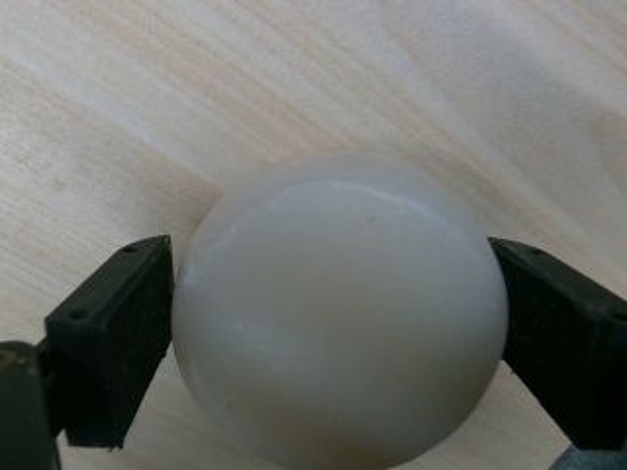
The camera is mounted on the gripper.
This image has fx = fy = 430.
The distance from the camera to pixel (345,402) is 3.1 inches.
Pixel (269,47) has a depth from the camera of 4.0 inches.
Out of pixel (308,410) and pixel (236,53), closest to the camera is pixel (308,410).
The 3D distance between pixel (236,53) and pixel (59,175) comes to 2.1 inches.
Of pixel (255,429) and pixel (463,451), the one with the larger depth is pixel (463,451).
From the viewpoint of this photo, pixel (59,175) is 4.1 inches away.
